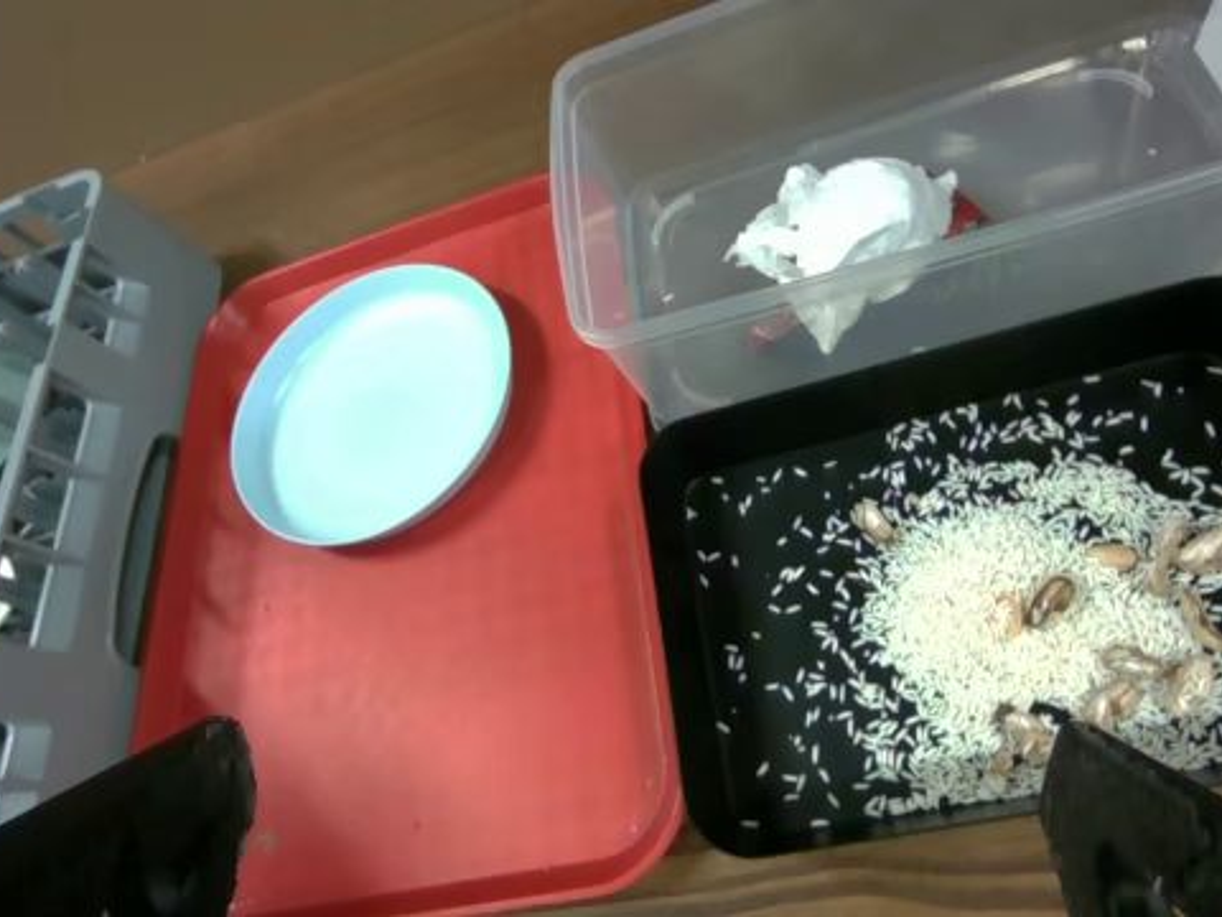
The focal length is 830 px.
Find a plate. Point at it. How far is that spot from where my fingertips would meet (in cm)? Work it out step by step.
Where the fingertips would meet: pixel (644, 759), depth ~ 9.5 cm
Plate: pixel (375, 403), depth ~ 49.6 cm
Forward = object depth - fingertip depth = 49.6 - 9.5 = 40.1 cm
Right of the fingertips ~ -16.2 cm
Down from the fingertips ~ -6.6 cm
Distance = sqrt(forward**2 + right**2 + down**2) = sqrt(40.1**2 + (-16.2)**2 + (-6.6)**2) = 43.7 cm
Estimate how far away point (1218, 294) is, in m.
0.34
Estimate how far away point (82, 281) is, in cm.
50.0
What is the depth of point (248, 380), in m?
0.54
